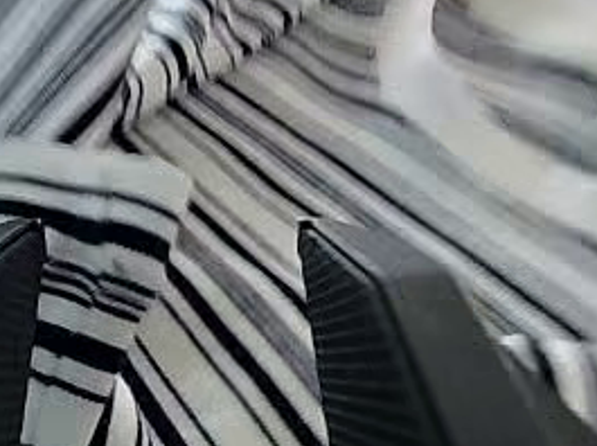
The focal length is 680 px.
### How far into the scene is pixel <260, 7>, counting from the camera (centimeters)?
The camera is 20.8 centimeters from pixel <260, 7>.

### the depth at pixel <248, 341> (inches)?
That's 5.4 inches.

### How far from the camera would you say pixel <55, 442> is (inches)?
Estimated at 4.0 inches.

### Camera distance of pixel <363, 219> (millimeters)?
Its depth is about 162 millimeters.

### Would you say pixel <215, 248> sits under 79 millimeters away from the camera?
No

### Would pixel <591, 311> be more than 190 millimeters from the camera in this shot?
No

